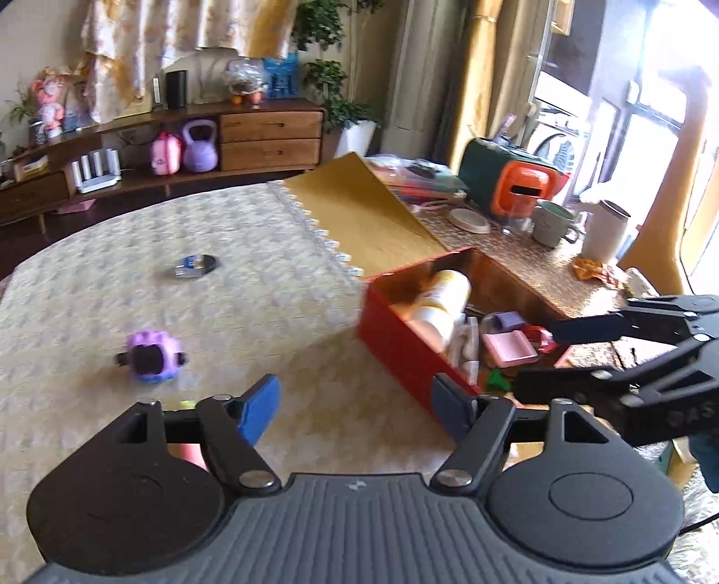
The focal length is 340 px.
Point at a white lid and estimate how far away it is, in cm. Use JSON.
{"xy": [469, 220], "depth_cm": 60.3}
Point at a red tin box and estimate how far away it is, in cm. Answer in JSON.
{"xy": [404, 355], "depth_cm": 29.2}
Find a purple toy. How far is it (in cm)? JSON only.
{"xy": [150, 355], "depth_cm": 24.1}
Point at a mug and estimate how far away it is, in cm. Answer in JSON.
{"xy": [552, 222], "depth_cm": 56.5}
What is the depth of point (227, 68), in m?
1.353
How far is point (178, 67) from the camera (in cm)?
126.2
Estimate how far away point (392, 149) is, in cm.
175.7
